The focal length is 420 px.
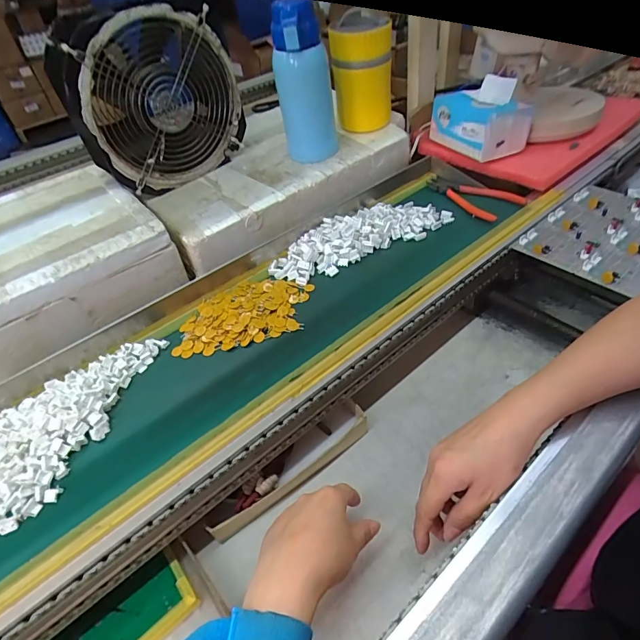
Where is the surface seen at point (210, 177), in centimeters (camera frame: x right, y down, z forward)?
(-16.8, -21.9, 63.9)

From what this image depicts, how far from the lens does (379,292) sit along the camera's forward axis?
0.501m

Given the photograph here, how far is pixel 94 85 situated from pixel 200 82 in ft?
0.453

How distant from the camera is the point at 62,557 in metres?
0.330

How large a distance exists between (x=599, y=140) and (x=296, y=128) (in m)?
0.473

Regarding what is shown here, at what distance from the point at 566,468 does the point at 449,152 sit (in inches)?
19.52

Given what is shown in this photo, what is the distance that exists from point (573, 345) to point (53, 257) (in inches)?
21.99

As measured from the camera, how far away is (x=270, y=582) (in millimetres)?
267

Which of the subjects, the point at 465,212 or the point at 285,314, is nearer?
the point at 285,314

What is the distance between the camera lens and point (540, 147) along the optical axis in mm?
624

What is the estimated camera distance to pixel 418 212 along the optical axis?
1.895 feet

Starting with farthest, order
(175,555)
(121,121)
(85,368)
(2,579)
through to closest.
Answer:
(121,121) → (85,368) → (175,555) → (2,579)

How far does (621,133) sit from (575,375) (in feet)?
1.784

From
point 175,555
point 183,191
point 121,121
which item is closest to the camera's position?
point 175,555

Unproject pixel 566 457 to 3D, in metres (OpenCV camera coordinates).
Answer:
(0.199, 0.110, 0.337)

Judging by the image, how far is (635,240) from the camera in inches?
20.02

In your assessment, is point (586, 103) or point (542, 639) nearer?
point (542, 639)

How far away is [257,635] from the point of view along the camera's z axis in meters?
0.242

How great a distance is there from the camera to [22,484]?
0.367 meters

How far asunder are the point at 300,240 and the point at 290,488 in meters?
0.308

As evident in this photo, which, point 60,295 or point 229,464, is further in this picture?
point 60,295

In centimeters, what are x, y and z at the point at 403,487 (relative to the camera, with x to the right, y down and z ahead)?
(8.9, 17.6, 44.7)

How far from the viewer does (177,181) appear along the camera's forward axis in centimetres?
62.2
